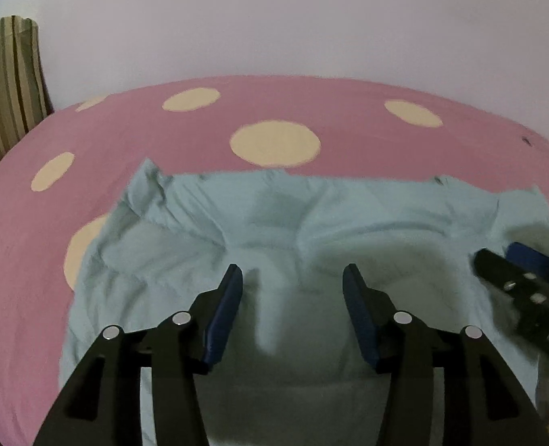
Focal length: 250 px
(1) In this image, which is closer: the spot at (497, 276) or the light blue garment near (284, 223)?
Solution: the spot at (497, 276)
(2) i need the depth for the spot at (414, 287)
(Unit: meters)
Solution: 0.131 m
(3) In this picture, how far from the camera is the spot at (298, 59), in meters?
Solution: 0.441 m
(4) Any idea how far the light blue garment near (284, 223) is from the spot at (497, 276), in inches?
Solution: 5.3 in
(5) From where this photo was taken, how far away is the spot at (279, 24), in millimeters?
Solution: 389 mm
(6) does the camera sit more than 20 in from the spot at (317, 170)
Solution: no
